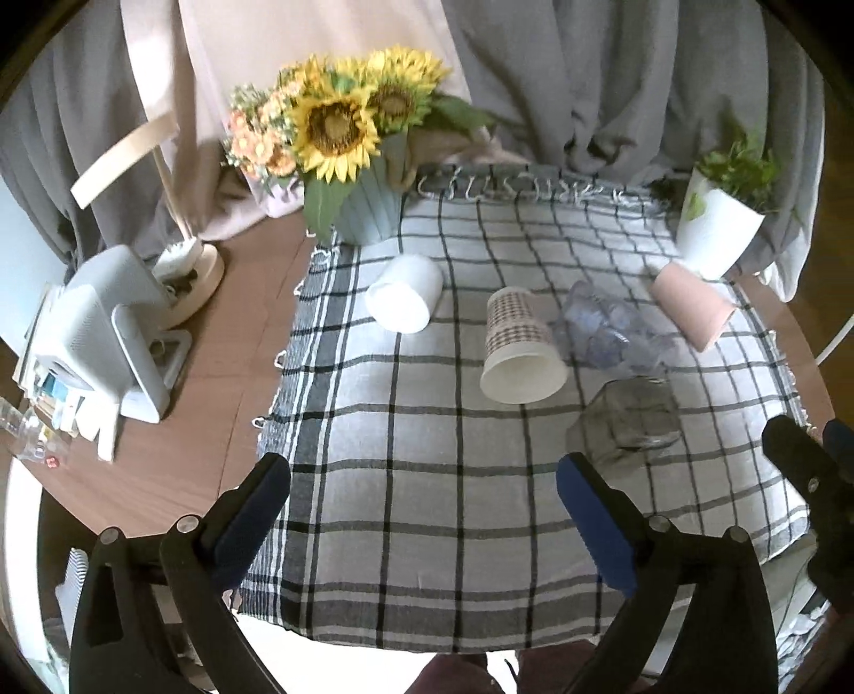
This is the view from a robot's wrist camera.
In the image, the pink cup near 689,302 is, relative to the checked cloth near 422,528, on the right.
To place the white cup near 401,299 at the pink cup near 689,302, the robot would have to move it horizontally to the right in the image.
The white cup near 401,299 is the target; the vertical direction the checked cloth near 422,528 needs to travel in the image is up.
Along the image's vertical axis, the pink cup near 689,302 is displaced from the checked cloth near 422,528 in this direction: up.
